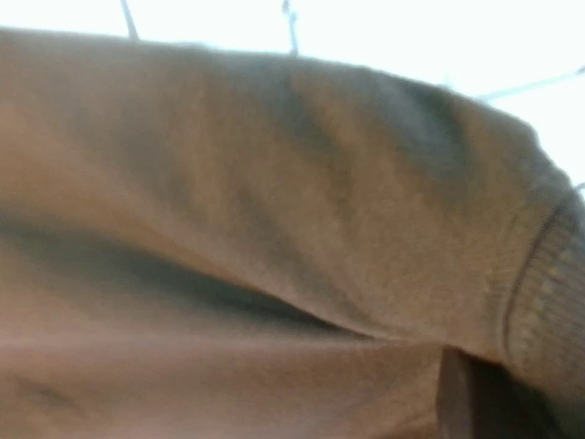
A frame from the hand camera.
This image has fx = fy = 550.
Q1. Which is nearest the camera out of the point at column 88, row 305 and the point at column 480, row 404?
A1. the point at column 480, row 404

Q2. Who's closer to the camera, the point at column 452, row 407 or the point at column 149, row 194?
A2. the point at column 452, row 407

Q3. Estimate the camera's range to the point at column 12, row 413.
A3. 20.3 centimetres

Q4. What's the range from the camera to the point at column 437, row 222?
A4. 10.1 centimetres

